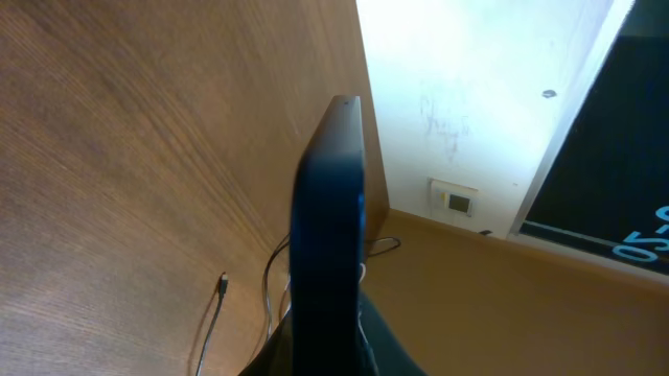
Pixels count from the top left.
- quick q: the point at (x=381, y=354) farther from cam than the point at (x=58, y=358)?
- nope
- Which is the more faraway one, the point at (x=598, y=342) or the point at (x=234, y=117)?
- the point at (x=598, y=342)
- distance camera the point at (x=66, y=229)
- 10.6 inches
- Need the closer of the point at (x=119, y=173) and the point at (x=410, y=146) to the camera.
- the point at (x=119, y=173)
- Report the point-to-point distance between the point at (x=234, y=117) and the point at (x=598, y=342).
- 38.0 inches
